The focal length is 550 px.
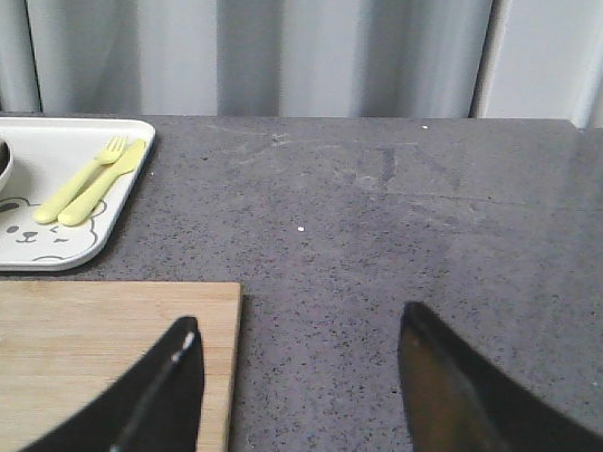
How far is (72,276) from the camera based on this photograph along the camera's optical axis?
42.7 centimetres

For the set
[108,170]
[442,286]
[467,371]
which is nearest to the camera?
[467,371]

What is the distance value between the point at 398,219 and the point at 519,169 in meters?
0.177

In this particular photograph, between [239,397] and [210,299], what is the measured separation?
75 millimetres

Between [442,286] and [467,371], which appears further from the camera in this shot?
[442,286]

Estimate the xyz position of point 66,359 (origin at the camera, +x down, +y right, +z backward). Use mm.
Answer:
(81, -143, -341)

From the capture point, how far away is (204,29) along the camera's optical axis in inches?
25.64

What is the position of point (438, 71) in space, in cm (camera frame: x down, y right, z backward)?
(-19.1, 17.0, -67.9)

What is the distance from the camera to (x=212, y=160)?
59.2 cm

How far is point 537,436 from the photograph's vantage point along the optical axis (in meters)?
0.069

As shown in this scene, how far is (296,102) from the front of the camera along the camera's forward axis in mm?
703

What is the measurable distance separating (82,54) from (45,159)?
0.564 feet

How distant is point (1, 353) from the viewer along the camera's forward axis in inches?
13.52

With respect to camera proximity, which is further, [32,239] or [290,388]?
[32,239]

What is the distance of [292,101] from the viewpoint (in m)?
0.703

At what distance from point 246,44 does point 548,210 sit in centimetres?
38.9

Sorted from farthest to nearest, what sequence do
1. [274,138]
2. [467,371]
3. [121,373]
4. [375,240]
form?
1. [274,138]
2. [375,240]
3. [121,373]
4. [467,371]

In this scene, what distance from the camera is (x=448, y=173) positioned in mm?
581

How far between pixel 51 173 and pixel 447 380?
21.36 inches

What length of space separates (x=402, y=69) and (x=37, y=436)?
1.826 ft

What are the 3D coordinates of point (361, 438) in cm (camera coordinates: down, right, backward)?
(12.1, 3.4, -32.3)

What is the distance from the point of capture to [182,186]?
54.3 centimetres

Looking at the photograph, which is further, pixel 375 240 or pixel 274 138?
pixel 274 138
